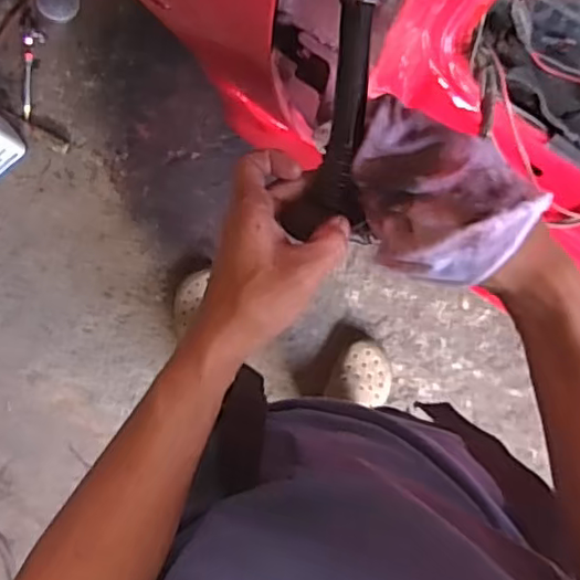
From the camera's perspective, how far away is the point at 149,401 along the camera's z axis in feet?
1.19

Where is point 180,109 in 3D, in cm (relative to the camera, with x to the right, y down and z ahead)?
(-23.0, -37.8, 130.5)

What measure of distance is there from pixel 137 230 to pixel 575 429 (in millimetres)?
1079

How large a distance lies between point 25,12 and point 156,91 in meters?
0.35

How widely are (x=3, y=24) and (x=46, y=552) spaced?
51.15 inches

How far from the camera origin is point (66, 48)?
1.28m

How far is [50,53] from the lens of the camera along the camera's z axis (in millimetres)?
1278

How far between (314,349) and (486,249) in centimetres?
100.1

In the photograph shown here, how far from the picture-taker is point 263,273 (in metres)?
0.36

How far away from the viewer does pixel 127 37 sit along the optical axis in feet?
4.21

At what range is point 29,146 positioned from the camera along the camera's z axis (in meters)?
1.28

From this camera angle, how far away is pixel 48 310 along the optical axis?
129.3 centimetres

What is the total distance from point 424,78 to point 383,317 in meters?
0.76

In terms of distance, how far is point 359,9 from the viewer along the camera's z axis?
369 mm

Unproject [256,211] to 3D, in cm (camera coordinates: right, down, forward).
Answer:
(-2.1, -4.6, 36.9)

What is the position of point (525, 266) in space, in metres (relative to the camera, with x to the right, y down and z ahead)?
(0.110, -0.015, 0.352)

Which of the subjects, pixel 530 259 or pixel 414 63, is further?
pixel 414 63

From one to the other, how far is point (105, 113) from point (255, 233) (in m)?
1.08

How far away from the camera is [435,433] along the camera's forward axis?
1.819 ft

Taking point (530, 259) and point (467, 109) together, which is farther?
point (467, 109)
